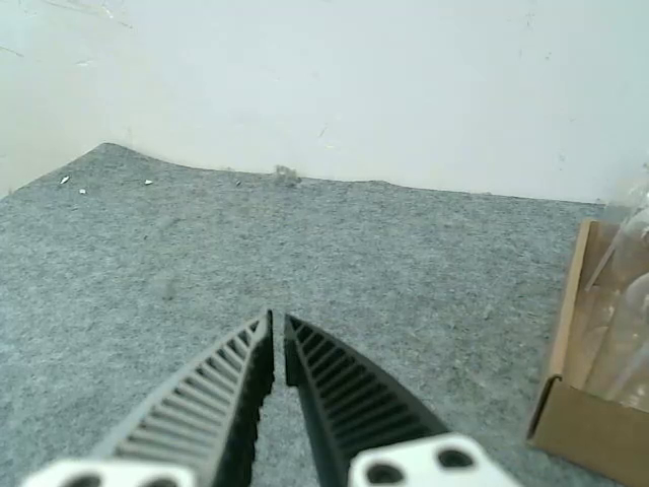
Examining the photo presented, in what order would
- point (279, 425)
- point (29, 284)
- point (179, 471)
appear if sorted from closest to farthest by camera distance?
point (179, 471) < point (279, 425) < point (29, 284)

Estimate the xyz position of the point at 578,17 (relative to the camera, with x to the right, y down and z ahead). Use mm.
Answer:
(239, -215, 428)

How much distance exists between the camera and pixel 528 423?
28.5 cm

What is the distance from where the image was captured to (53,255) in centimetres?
44.9

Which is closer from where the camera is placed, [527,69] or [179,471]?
[179,471]

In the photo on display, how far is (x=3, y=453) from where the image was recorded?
28.1 centimetres

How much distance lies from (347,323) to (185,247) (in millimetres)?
192

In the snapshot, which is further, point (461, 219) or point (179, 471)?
point (461, 219)

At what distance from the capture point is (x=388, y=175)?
1.888ft

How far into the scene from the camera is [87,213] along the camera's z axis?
0.508m

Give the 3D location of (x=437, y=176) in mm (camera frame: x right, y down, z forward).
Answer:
(140, -87, 558)

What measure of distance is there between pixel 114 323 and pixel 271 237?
16.3 centimetres

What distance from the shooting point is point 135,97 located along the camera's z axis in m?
0.622

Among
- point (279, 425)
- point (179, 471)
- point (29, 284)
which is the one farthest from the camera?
point (29, 284)

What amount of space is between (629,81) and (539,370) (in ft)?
1.021

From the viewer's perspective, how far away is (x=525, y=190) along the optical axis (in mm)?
535

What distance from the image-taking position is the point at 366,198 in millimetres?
518

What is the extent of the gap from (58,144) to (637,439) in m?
0.783

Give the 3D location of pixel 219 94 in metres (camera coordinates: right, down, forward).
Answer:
(-0.131, -0.194, 0.584)

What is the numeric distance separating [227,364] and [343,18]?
1.542 feet

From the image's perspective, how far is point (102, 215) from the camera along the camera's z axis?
50.5cm

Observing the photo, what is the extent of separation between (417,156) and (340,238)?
0.170 metres
